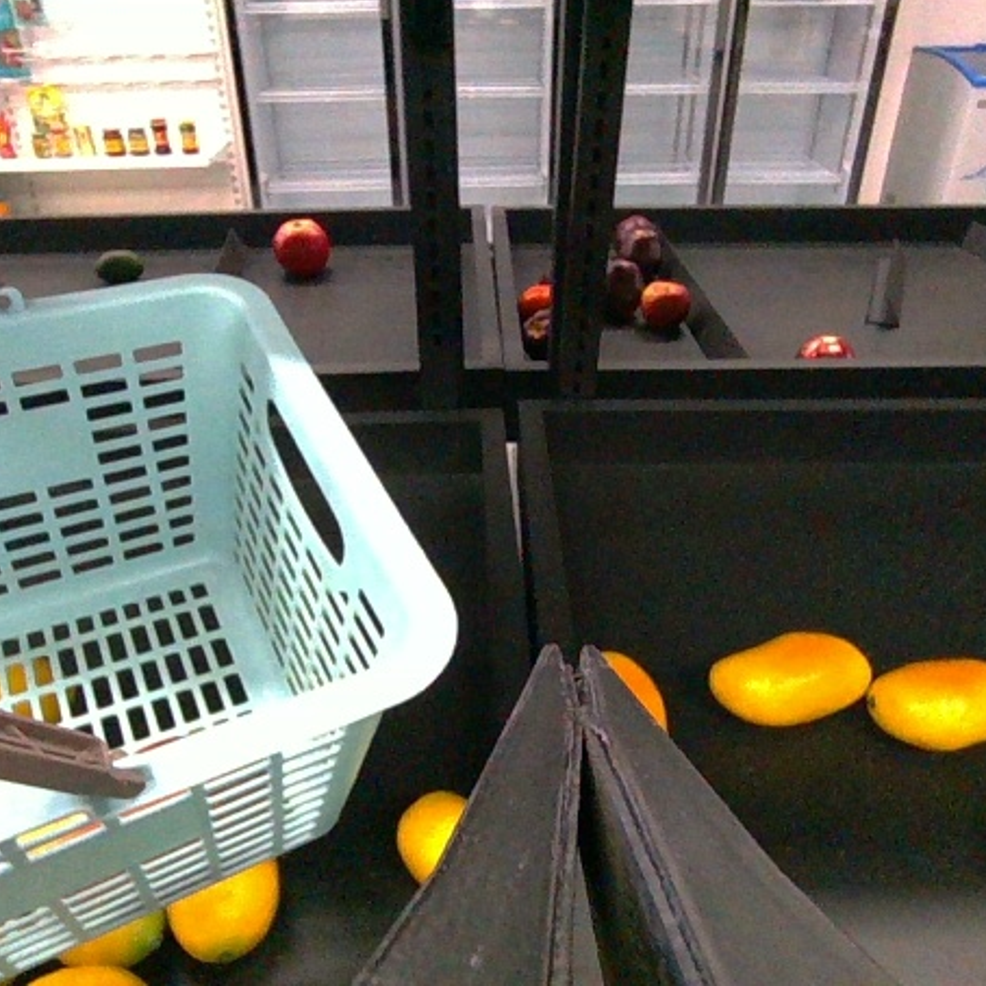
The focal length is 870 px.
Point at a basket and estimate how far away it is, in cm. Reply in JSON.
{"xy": [94, 509], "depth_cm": 51.7}
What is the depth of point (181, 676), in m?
0.516
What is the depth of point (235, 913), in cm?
48.8
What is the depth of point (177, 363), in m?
0.485
